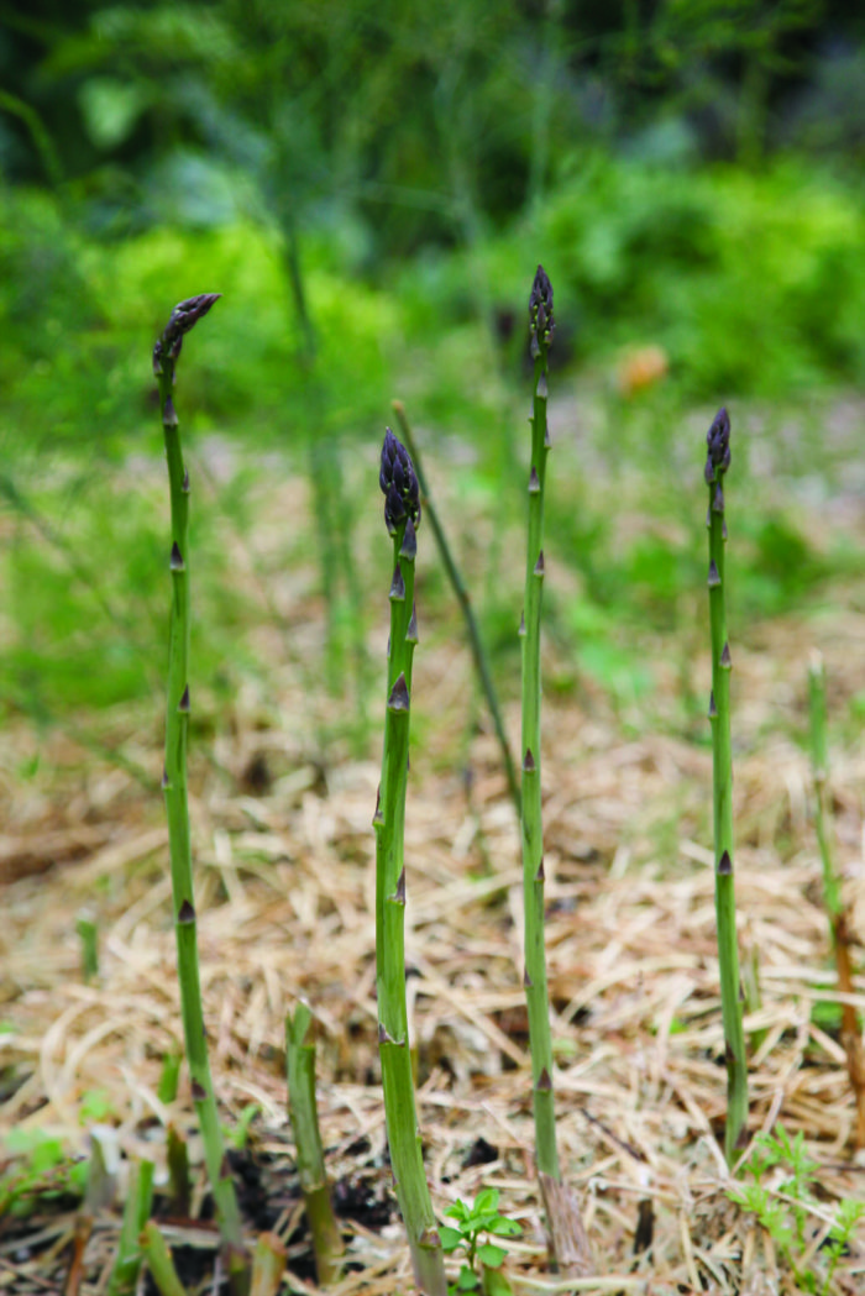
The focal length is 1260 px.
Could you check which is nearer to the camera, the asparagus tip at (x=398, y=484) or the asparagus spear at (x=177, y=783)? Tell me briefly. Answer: The asparagus tip sits closer.
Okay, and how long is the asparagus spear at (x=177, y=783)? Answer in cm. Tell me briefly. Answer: I make the asparagus spear at (x=177, y=783) about 27.2 cm.
